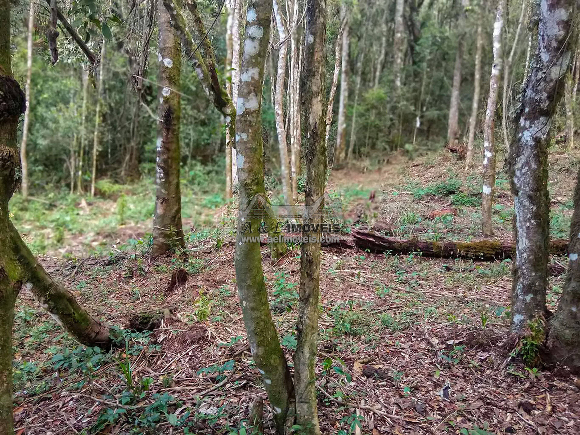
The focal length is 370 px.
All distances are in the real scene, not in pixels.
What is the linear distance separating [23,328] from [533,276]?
571cm

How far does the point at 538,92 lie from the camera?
10.2ft

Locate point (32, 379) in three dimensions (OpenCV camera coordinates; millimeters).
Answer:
(-2415, 1519, 3477)

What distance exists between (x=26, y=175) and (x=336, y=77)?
11978 millimetres

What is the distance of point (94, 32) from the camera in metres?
3.56

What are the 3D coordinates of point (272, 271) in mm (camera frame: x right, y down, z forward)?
(-275, 835, 5770)

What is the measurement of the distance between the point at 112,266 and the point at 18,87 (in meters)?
5.02

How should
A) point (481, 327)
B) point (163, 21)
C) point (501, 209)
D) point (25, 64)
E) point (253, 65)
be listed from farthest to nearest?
point (25, 64) → point (501, 209) → point (163, 21) → point (481, 327) → point (253, 65)

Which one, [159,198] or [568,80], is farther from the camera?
[568,80]

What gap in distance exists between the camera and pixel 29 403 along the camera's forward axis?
315 centimetres

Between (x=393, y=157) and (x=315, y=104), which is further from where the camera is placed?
(x=393, y=157)

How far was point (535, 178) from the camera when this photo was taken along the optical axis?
323 cm

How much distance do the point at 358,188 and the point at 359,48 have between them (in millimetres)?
9645

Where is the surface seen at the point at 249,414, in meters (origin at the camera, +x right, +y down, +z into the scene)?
(-0.30, 1.44, 2.72)

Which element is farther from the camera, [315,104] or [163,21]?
[163,21]

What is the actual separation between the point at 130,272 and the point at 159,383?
311 centimetres

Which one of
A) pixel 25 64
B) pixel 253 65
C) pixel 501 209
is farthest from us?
pixel 25 64

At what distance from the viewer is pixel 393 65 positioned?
61.2 ft

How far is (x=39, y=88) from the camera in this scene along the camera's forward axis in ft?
48.3

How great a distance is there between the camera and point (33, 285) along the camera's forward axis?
318cm

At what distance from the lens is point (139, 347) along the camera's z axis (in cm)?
374

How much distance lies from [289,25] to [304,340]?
5.59 metres

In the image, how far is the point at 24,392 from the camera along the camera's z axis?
3275mm
